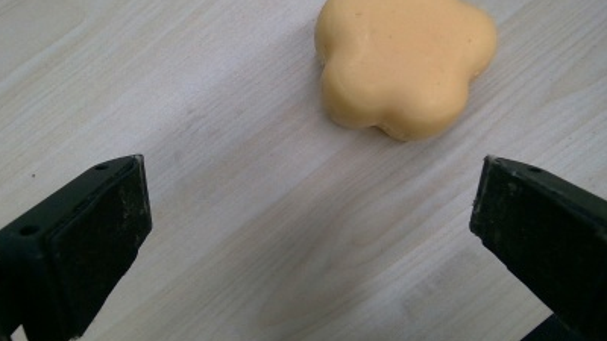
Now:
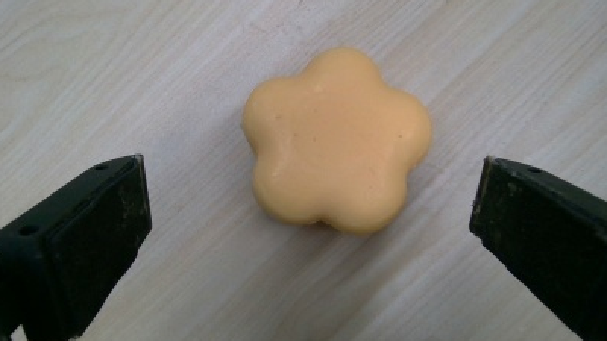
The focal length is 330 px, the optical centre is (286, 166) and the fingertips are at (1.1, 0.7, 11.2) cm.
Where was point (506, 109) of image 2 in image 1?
[556, 49]
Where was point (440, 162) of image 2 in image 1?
[489, 92]
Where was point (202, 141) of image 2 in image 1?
[266, 53]
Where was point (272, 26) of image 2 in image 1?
out of view
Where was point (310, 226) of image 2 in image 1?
[368, 133]
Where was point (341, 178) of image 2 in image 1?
[412, 73]
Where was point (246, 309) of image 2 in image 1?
[296, 209]
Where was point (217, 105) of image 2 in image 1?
[283, 21]
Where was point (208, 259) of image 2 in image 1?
[263, 161]
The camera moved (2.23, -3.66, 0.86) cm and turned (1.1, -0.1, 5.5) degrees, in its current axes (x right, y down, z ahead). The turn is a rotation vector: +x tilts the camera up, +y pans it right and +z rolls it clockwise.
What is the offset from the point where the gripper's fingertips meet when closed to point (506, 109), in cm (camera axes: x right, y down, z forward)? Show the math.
Same point in image 1: (556, 49)
Lens distortion: small
With the camera's turn undone = (556, 49) rotated by (-1.1, 0.1, -5.5) degrees = (543, 31)
Shift in y = 31 − 109 = -78 px
Pixels from centre = 31 − 166 = -135 px
Depth = (focal length × move down − pixels from centre × move ahead) / shift = (330 × (-3.66) − (-135) × 0.86) / (-78) = (-1207.8 − (-116.1)) / (-78) = -1091.7 / (-78) = 14.0 cm
Right of the camera = (x − centre x) × depth / focal length = (506 − 286) × 14.0 / 330 = 9.3 cm
Down from the camera = (y − centre y) × depth / focal length = (109 − 166) × 14.0 / 330 = -2.4 cm
Offset = (right, down, depth) − fingertips = (9.3, -2.4, 14.0) − (1.1, 0.7, 11.2) = (8.2, -3.1, 2.8) cm
Between the fingers? no
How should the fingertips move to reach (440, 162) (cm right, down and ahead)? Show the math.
Same point in image 1: (489, 92)
Lens distortion: small
With the camera's turn undone = (489, 92) rotated by (-1.1, 0.1, -5.5) degrees = (481, 80)
Shift in y = 80 − 162 = -82 px
Pixels from centre = 80 − 166 = -86 px
Depth = (focal length × move down − pixels from centre × move ahead) / shift = (330 × (-3.66) − (-86) × 0.86) / (-82) = (-1207.8 − (-73.96)) / (-82) = -1133.84 / (-82) = 13.8 cm
Right of the camera = (x − centre x) × depth / focal length = (440 − 286) × 13.8 / 330 = 6.4 cm
Down from the camera = (y − centre y) × depth / focal length = (162 − 166) × 13.8 / 330 = -0.2 cm
Offset = (right, down, depth) − fingertips = (6.4, -0.2, 13.8) − (1.1, 0.7, 11.2) = (5.3, -0.9, 2.6) cm
Between the fingers? no
